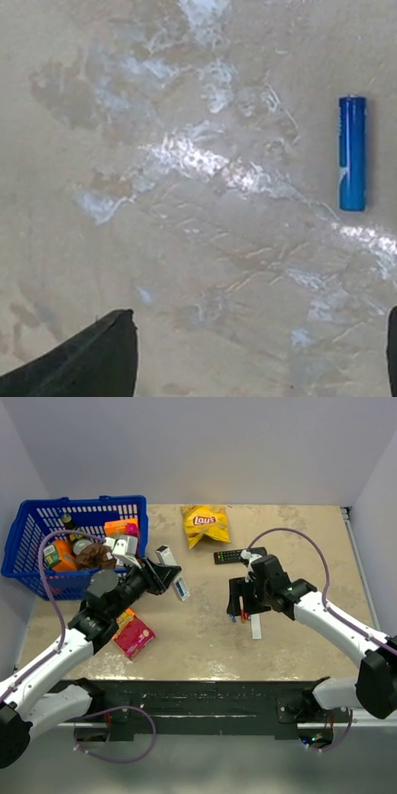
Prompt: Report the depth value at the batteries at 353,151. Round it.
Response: 22 cm

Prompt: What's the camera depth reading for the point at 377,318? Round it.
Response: 24 cm

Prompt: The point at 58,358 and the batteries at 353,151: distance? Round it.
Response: 15 cm

